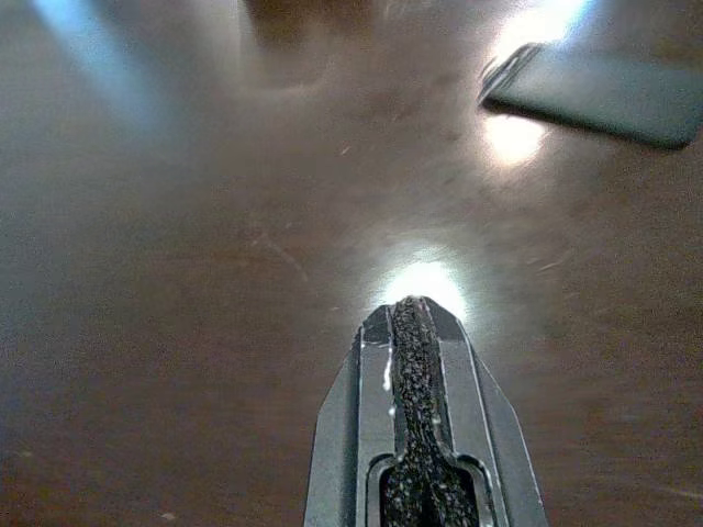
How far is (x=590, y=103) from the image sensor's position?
22.0 cm

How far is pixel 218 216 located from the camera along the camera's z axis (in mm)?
214

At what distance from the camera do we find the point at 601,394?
0.435 ft

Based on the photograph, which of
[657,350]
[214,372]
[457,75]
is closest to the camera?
[657,350]

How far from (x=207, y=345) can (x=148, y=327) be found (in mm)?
29

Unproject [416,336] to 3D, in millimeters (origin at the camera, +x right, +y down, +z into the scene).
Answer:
(13, 14, 88)

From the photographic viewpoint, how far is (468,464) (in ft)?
0.213

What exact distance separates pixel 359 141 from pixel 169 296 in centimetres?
12.1

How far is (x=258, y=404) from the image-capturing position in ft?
0.490

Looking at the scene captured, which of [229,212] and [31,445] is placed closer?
[31,445]

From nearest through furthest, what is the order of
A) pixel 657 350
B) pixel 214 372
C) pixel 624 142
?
pixel 657 350 < pixel 214 372 < pixel 624 142

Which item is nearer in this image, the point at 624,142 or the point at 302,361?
the point at 302,361

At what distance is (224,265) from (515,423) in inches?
5.80

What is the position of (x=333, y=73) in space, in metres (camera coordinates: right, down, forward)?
(-0.012, -0.122, 0.284)

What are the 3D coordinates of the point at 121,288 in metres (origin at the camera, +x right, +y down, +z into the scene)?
(-0.100, 0.010, 0.195)

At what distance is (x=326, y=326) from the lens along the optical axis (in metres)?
0.164

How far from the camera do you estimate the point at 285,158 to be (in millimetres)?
235

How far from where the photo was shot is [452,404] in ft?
0.240

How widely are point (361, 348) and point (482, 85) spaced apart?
0.684 ft

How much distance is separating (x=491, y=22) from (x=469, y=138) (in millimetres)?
125

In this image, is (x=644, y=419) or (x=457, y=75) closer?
(x=644, y=419)

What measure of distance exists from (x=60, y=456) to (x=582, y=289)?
0.185 meters

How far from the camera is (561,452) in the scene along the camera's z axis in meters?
0.124
